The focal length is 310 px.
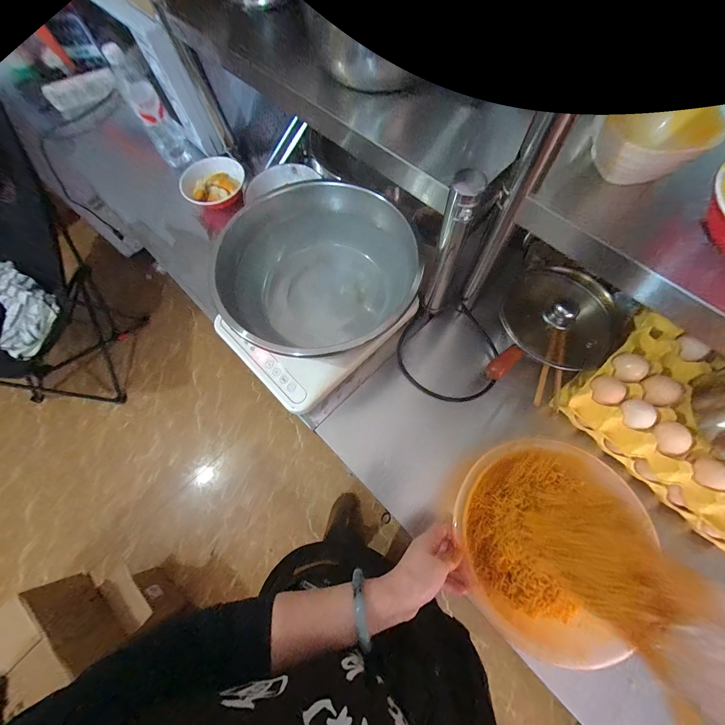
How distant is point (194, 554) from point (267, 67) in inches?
54.80

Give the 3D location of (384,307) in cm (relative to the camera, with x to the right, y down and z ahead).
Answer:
(3.8, -9.4, 53.4)

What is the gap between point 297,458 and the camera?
3.886 feet

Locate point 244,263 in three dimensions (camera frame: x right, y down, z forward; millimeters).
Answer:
(-192, -161, 505)

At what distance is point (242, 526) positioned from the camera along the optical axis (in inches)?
44.06

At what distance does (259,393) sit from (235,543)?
1.769 feet

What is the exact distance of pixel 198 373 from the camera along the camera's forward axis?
1319 mm

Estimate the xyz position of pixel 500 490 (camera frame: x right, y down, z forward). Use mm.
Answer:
(198, 184, 447)

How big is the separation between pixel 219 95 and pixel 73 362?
110.4 cm

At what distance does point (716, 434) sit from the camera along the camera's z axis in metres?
0.399

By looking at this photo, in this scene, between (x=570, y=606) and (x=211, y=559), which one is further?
(x=211, y=559)

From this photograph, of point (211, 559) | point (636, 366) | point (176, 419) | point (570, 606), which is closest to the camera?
point (570, 606)

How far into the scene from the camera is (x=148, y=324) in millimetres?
1438

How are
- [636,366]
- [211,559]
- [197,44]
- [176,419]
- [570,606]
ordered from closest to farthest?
[570,606]
[636,366]
[197,44]
[211,559]
[176,419]

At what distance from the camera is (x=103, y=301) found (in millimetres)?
1269

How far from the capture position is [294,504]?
3.715 feet

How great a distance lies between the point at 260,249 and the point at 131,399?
119.7cm

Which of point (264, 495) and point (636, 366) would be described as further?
point (264, 495)

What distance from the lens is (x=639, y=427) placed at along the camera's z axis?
42.3cm

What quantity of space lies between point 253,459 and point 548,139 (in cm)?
120.9

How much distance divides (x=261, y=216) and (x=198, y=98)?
0.392 metres

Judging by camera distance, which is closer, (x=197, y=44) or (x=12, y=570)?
(x=197, y=44)

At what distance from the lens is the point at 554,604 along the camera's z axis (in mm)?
391
